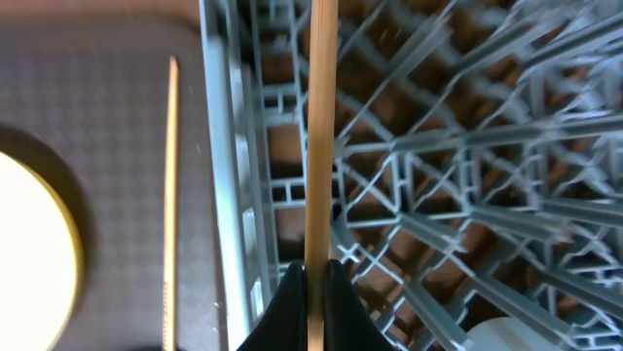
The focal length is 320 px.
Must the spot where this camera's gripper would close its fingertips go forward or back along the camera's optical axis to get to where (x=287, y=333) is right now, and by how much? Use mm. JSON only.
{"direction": "back", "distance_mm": 37}

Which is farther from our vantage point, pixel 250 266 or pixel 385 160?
pixel 385 160

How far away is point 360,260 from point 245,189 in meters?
0.115

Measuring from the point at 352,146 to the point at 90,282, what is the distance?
0.743 feet

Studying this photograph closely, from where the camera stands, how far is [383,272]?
24.3 cm

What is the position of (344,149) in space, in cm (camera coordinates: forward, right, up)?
(22.9, 2.6, 1.8)

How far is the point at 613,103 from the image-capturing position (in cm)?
22.8

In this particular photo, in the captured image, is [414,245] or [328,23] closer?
[328,23]

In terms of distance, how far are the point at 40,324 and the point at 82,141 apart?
0.140 metres

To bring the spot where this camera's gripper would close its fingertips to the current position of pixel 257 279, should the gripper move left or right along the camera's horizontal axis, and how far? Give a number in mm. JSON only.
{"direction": "left", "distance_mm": 27}

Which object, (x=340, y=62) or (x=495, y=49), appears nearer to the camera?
(x=495, y=49)

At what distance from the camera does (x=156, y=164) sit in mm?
239

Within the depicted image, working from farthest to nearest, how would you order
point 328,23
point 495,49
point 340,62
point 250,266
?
point 340,62
point 495,49
point 250,266
point 328,23

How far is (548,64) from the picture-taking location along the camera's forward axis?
0.230m

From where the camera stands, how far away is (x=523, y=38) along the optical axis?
0.181m

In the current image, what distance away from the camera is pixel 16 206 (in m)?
0.231

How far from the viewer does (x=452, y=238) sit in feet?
0.509

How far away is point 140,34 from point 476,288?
31.0 cm

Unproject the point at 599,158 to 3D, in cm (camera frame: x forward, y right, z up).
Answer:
(23.0, 21.4, 1.1)

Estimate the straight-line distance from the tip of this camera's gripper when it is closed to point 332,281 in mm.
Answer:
20

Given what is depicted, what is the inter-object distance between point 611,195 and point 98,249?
38.8 centimetres

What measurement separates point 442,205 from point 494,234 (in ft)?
0.158

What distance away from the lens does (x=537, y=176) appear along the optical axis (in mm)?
230

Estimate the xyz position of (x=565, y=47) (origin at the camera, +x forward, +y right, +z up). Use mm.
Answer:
(218, 179, 88)

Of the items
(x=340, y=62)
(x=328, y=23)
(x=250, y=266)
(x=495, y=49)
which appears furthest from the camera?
(x=340, y=62)

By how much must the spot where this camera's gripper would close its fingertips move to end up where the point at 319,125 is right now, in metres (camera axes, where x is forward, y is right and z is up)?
(-0.001, 0.004, 0.049)

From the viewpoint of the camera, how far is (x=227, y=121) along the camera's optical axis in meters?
0.145
